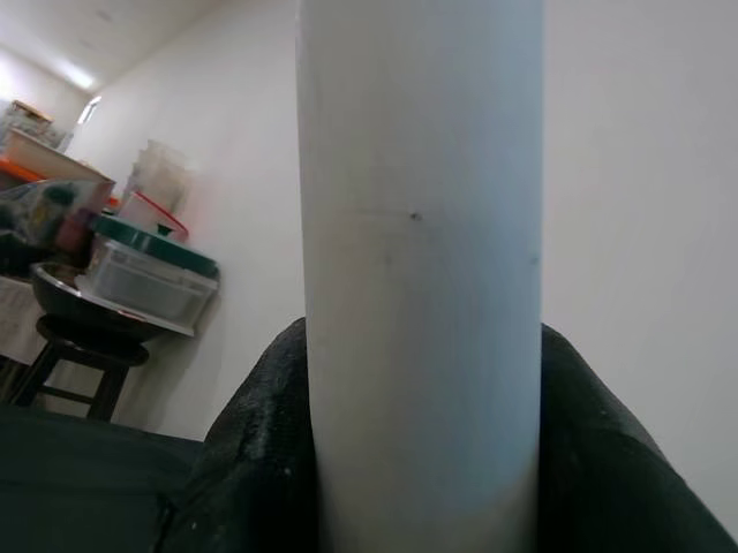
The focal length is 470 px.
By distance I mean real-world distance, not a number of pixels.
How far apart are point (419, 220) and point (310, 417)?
0.100ft

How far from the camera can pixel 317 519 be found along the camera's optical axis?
6.3 cm

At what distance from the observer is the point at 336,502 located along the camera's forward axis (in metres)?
0.06

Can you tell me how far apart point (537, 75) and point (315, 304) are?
0.04m

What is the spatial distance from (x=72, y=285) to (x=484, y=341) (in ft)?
3.45

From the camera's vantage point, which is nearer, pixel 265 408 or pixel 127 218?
pixel 265 408

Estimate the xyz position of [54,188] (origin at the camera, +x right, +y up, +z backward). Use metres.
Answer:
(-0.721, 0.198, -1.056)

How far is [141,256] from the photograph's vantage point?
2.965 ft

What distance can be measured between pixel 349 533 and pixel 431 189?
0.148ft

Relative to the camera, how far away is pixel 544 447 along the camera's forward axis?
0.203 feet

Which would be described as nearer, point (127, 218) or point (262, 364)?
point (262, 364)

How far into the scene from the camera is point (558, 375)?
0.07 metres

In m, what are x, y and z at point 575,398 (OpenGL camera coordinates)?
(0.027, -0.016, -0.063)

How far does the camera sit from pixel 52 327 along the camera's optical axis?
921 mm

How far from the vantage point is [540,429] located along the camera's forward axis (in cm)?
6.3

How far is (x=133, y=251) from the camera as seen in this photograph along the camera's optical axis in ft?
2.95

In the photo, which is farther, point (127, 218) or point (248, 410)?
point (127, 218)

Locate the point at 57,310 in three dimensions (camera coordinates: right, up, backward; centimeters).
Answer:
(-61.8, -6.8, -91.2)

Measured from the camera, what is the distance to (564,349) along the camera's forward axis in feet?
0.24

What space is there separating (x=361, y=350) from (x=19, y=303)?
1181 mm
